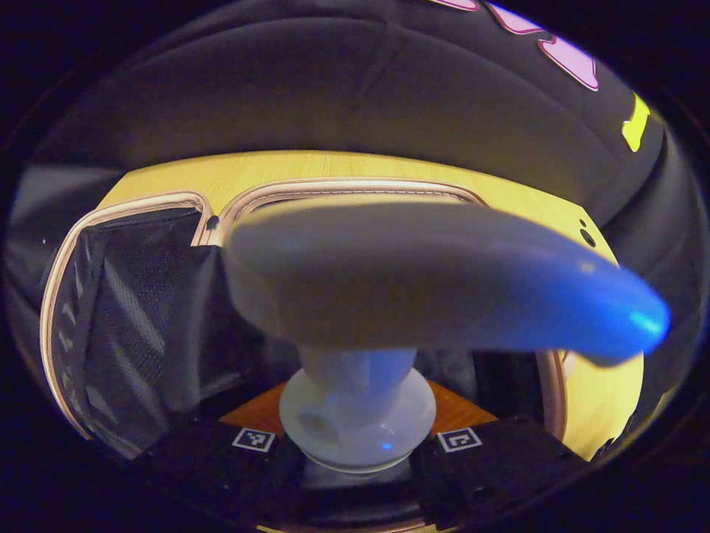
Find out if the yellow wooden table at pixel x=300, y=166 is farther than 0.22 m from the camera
yes
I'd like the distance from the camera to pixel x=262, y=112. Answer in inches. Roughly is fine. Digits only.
9
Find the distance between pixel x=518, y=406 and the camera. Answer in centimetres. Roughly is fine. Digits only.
11
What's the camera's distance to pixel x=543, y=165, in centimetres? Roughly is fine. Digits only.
30
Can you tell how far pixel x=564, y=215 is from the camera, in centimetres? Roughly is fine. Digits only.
38
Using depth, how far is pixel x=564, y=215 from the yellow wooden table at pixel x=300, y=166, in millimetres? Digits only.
563
